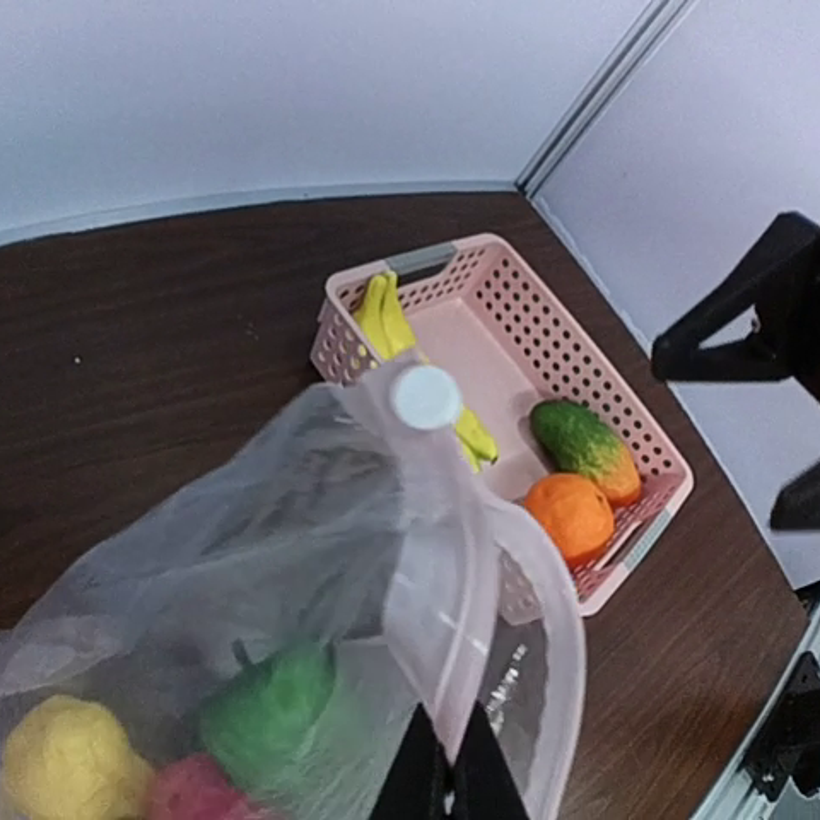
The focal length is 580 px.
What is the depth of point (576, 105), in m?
0.683
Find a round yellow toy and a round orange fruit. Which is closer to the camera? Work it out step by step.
Round yellow toy: pixel (74, 767), depth: about 19.3 cm
Round orange fruit: pixel (568, 503), depth: about 41.5 cm
Depths: 19.3 < 41.5
Closer to the camera: round yellow toy
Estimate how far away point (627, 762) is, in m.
0.396
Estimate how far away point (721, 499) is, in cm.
62.2
